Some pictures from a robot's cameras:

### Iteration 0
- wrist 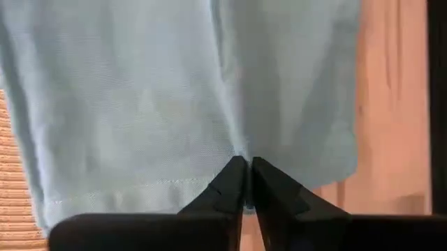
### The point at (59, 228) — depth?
Close to 3.5 cm.

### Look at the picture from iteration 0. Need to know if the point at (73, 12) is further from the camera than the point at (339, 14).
no


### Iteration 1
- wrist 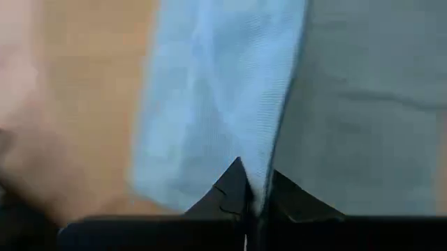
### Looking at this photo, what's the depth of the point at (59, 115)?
Depth: 21.2 cm.

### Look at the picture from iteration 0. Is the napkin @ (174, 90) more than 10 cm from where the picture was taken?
yes

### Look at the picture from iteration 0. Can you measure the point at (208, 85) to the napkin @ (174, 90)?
That's roughly 2.0 cm.

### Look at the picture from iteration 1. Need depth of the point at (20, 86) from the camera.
It's 21.4 cm away.

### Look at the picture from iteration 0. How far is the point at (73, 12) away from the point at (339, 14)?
I'd say 15.9 cm.

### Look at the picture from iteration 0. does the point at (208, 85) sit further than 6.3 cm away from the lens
yes

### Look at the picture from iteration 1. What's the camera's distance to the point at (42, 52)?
It's roughly 21.3 cm from the lens.

